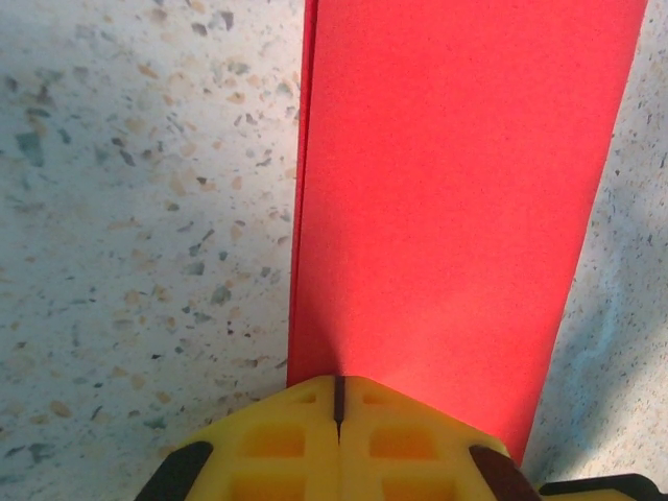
| the sheet at column 450, row 208 distance from lens | 3.9 inches |
| nearer to lens (point column 628, row 244 / point column 525, row 341) | Point column 525, row 341 |
| distance from camera to point column 81, row 469 | 2.7 inches |
| distance camera to point column 450, row 233 | 4.0 inches |
| point column 206, row 115 depth from viewpoint | 2.5 inches |
| point column 172, row 116 z distance from camera | 2.4 inches |
| direct distance point column 276, row 281–the sheet at column 450, row 208 | 1.9 inches |
| point column 276, row 281 z distance from camera | 3.1 inches |
